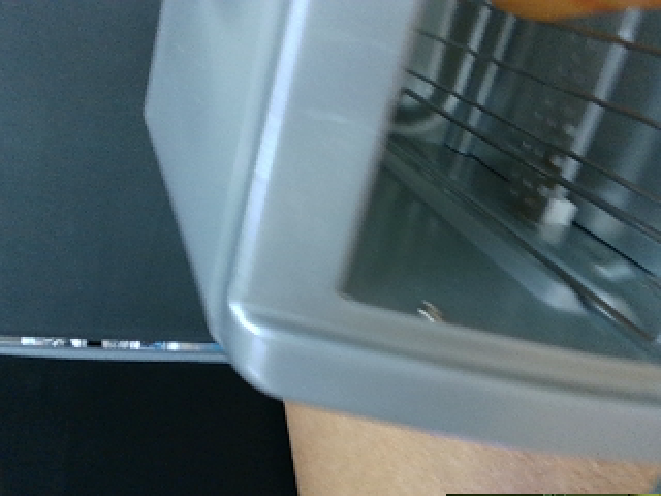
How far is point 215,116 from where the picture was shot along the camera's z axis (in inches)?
6.61

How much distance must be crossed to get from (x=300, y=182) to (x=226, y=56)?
50 mm

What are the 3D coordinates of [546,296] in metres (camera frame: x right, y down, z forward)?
(0.061, 0.015, 0.188)

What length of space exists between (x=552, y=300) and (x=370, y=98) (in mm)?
93

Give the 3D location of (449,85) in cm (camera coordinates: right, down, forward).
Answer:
(6.1, -9.2, 35.9)

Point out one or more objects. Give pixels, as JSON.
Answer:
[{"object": "wire rack", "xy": [517, 145]}]

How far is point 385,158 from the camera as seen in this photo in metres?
0.291

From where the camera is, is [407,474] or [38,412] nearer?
[407,474]

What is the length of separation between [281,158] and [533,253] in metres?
0.117

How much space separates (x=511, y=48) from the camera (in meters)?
0.329

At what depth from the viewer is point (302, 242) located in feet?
0.456

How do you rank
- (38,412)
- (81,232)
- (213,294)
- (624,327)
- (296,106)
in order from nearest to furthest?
(296,106), (213,294), (624,327), (81,232), (38,412)

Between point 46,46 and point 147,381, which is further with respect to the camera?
point 147,381

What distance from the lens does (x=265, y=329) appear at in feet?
0.465

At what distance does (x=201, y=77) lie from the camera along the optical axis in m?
0.190

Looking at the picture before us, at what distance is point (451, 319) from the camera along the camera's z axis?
0.156 meters

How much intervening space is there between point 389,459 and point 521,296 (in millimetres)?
386

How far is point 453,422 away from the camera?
154 mm
